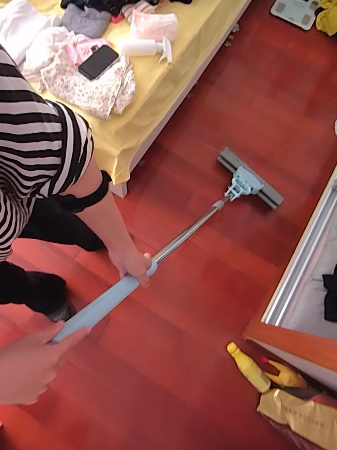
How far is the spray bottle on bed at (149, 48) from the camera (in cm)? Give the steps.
Edge pixels: (119, 50), (171, 50)
Physical size ≈ 19.0 cm
Apparent size = 171 - 119 = 52 px
Focal length ≈ 270 px
Distance = focal length * physical size / apparent size = 270 * 19.0 / 52 = 98.7 cm
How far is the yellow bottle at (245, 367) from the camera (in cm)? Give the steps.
Edge pixels: (227, 343), (268, 390)
Physical size ≈ 26.4 cm
Apparent size = sqrt((268 - 227)^2 + (390 - 343)^2) = 62 px
Distance = focal length * physical size / apparent size = 270 * 26.4 / 62 = 115.0 cm
